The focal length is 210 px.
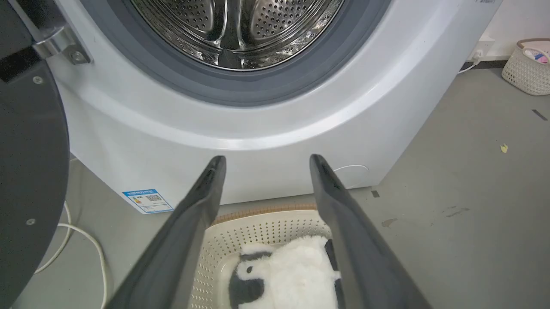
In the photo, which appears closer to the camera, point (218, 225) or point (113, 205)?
point (218, 225)

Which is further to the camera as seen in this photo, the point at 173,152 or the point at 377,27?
the point at 173,152

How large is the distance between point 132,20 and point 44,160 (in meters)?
0.19

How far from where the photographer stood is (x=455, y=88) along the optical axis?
84.2cm

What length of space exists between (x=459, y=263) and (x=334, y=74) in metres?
0.52

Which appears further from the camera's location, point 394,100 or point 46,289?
point 46,289

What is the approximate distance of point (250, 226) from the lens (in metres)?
0.41

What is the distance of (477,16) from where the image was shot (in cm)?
23.5

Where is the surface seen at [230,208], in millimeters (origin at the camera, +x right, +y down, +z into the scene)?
(-105, 153, 529)

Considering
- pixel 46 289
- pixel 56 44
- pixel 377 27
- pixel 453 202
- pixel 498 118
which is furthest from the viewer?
pixel 498 118

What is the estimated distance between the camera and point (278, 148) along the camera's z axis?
1.243 feet

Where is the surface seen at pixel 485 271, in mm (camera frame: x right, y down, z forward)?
(477, 276, 433)

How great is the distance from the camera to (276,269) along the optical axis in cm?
36.0

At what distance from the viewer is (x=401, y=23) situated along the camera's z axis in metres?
0.26

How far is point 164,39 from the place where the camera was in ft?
0.99

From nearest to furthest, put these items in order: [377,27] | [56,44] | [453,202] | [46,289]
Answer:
[56,44] < [377,27] < [46,289] < [453,202]

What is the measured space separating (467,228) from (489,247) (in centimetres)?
5.8

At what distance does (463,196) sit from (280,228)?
0.53 m

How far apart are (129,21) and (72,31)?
0.195 ft

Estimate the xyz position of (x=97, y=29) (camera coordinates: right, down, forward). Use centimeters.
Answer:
(-19.2, -13.2, 22.3)

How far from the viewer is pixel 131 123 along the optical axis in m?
0.30

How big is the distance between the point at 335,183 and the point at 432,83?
334 mm

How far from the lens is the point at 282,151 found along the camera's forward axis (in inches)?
15.21
